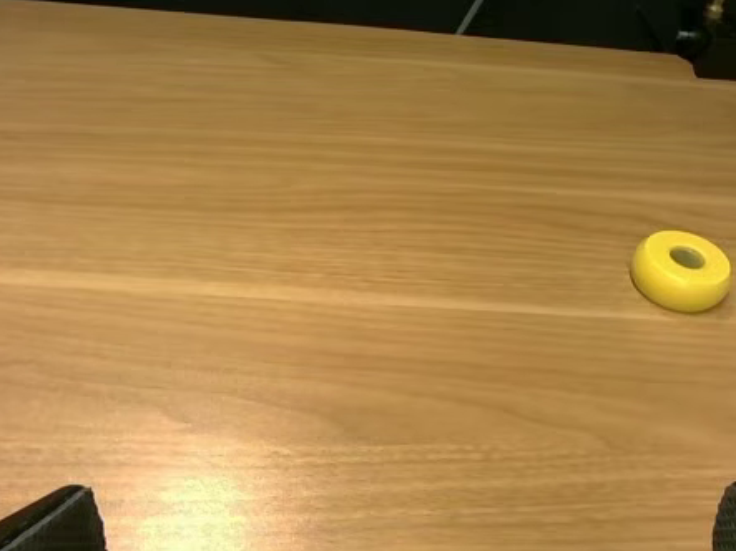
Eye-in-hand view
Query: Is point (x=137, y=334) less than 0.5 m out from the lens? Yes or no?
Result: yes
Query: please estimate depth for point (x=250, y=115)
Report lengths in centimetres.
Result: 44.6 cm
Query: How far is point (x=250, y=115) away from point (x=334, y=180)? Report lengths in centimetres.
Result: 9.5 cm
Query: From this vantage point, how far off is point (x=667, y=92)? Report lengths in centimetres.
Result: 51.6 cm
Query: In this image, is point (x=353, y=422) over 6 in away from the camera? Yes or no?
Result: yes
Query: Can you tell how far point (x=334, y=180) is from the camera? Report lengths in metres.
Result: 0.392 m
